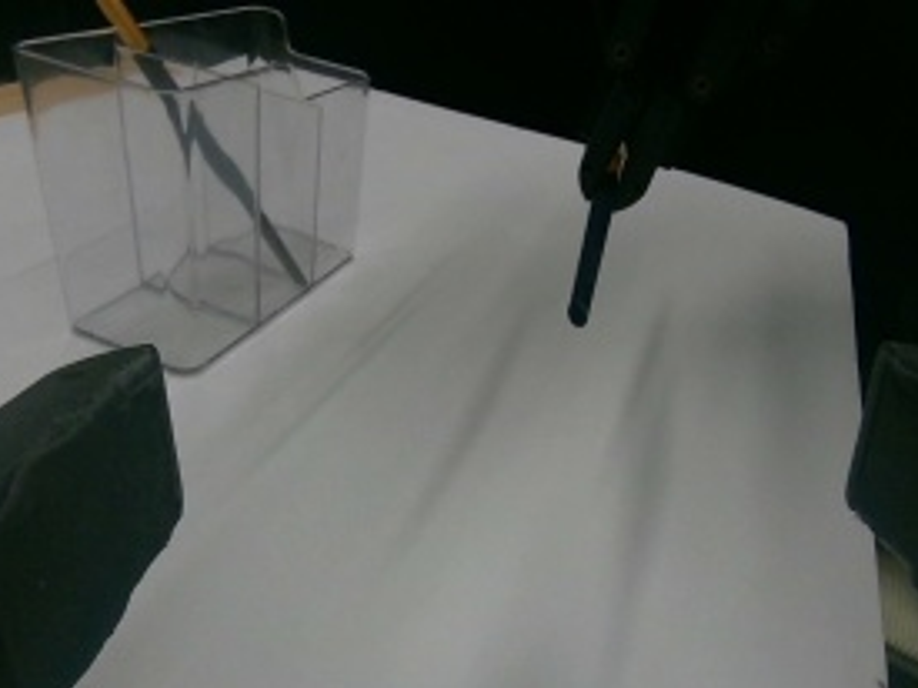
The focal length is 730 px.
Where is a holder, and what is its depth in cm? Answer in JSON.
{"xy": [195, 185], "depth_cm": 23.4}
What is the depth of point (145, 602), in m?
0.191
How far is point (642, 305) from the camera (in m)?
0.365
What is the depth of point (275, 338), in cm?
29.5
